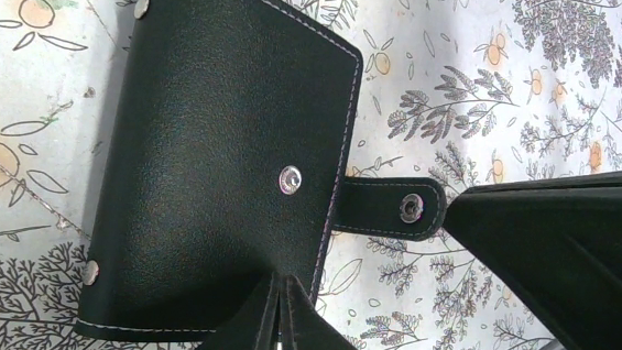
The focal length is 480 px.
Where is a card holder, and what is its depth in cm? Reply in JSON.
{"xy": [221, 207], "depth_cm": 13.5}
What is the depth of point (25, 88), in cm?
12.1
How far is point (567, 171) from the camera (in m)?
0.304
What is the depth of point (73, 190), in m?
0.128
